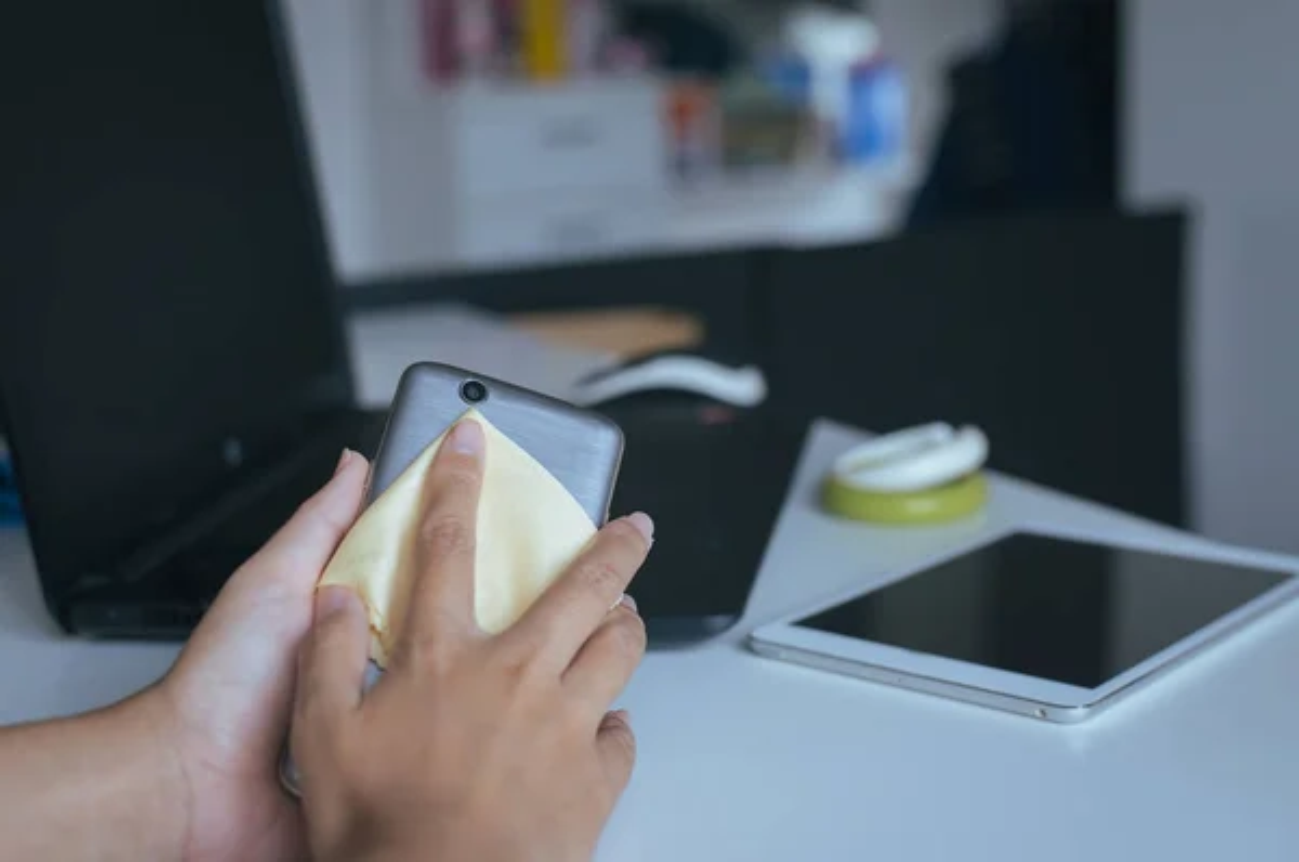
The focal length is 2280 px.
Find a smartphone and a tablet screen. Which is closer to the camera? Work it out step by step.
Smartphone: pixel (518, 419), depth: about 72.3 cm
Tablet screen: pixel (1051, 607), depth: about 83.4 cm
Depths: 72.3 < 83.4
Closer to the camera: smartphone
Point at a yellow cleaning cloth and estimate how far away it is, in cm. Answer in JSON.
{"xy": [501, 549], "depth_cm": 68.8}
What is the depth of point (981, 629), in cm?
81.0
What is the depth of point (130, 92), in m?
0.915
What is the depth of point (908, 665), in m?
0.775
